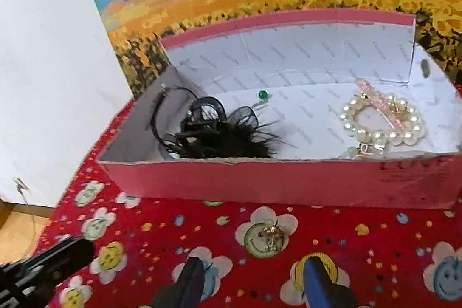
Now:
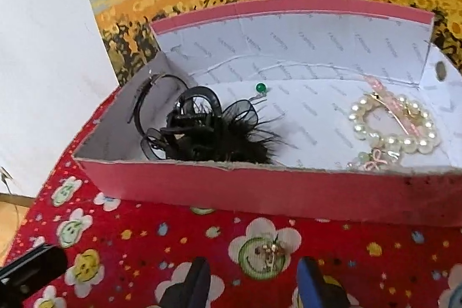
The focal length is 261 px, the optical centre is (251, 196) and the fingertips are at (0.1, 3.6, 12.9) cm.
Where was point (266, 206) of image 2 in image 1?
[267, 196]
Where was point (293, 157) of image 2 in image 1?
[291, 155]
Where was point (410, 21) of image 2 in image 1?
[394, 24]
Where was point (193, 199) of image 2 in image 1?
[204, 194]
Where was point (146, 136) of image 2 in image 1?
[162, 141]
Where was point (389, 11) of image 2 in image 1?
[374, 17]
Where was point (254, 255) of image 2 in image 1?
[257, 238]
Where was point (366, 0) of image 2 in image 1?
[353, 8]
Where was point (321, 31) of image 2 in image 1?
[314, 40]
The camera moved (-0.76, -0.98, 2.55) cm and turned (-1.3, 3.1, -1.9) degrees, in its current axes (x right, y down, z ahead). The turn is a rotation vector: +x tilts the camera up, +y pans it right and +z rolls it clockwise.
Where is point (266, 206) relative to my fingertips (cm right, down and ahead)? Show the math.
Match in image 1: (267, 196)
Lens distortion: small
Corrected for the turn = (267, 196) rotated by (1.3, -3.1, 1.9) degrees = (253, 190)
Parallax in y = 190 - 206 = -16 px
Pixels from centre = 190 - 196 = -6 px
Depth = (focal length × move down - pixels from centre × move ahead) / parallax = (261 × (-0.98) - (-6) × 2.55) / (-16) = (-255.78 - (-15.3)) / (-16) = -240.48 / (-16) = 15.0 cm
Right of the camera = (x - centre x) × depth / focal length = (266 - 251) × 15.0 / 261 = 0.9 cm
Down from the camera = (y - centre y) × depth / focal length = (206 - 196) × 15.0 / 261 = 0.6 cm
Offset = (right, down, depth) - fingertips = (0.9, 0.6, 15.0) - (0.1, 3.6, 12.9) = (0.8, -3.0, 2.1) cm
Is that point where the fingertips would close? no
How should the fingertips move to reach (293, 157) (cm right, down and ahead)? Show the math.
Match in image 1: (291, 155)
Lens distortion: small
Corrected for the turn = (291, 155) rotated by (1.3, -3.1, 1.9) degrees = (278, 150)
Parallax in x = 278 - 293 = -15 px
Pixels from centre = 278 - 251 = 27 px
Depth = (focal length × move right - pixels from centre × move ahead) / parallax = (261 × (-0.76) - 27 × 2.55) / (-15) = (-198.36 - 68.85) / (-15) = -267.21 / (-15) = 17.8 cm
Right of the camera = (x - centre x) × depth / focal length = (293 - 251) × 17.8 / 261 = 2.9 cm
Down from the camera = (y - centre y) × depth / focal length = (157 - 196) × 17.8 / 261 = -2.7 cm
Offset = (right, down, depth) - fingertips = (2.9, -2.7, 17.8) - (0.1, 3.6, 12.9) = (2.8, -6.3, 4.9) cm
Is that point where the fingertips would close? no
